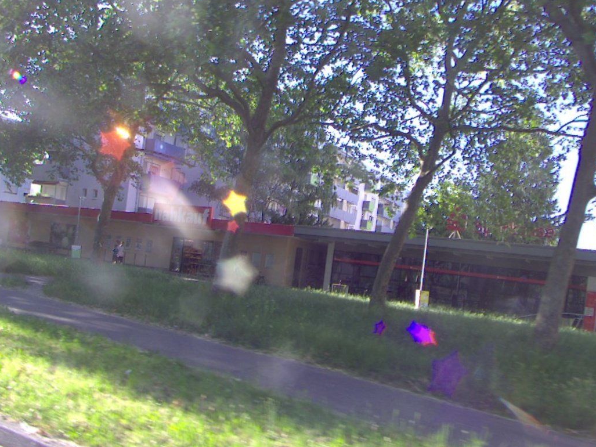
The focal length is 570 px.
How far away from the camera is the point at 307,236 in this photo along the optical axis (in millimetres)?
33575

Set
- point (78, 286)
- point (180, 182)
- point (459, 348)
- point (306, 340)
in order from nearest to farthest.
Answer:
point (306, 340)
point (459, 348)
point (78, 286)
point (180, 182)

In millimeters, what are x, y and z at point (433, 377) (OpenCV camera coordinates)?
(1939, 2113, 8024)

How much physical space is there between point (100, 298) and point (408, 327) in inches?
282

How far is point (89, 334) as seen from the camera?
8.25m

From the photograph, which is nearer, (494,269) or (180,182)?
(494,269)

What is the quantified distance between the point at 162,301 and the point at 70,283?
3667mm

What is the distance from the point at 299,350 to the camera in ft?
30.1

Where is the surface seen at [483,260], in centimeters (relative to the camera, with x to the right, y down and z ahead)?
(986, 191, 3028)

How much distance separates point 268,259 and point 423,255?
400 inches

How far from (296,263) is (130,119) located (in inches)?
1055

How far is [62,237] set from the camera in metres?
46.7

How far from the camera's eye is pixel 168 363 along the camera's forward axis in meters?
7.00

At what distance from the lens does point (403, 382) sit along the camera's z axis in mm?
7784

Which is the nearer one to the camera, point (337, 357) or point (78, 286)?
point (337, 357)

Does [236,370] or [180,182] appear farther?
[180,182]

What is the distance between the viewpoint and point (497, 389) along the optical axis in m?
7.37

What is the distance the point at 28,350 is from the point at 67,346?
450 millimetres

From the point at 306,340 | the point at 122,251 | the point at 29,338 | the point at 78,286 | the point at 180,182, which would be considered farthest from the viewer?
the point at 180,182

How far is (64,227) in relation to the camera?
4671cm

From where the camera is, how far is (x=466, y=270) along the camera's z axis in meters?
31.0

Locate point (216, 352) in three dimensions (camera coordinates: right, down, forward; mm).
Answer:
(-1234, 1877, 8526)

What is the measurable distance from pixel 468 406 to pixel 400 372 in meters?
1.33
